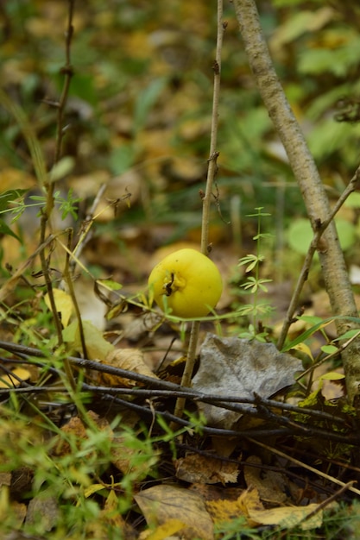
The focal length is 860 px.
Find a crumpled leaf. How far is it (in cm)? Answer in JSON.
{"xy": [240, 373], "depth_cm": 60.1}
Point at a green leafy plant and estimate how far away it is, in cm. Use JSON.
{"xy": [255, 283], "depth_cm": 57.7}
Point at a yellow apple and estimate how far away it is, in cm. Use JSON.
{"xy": [186, 284], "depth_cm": 55.0}
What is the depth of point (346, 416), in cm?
57.2
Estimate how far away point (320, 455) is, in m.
0.586
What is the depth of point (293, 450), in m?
0.586
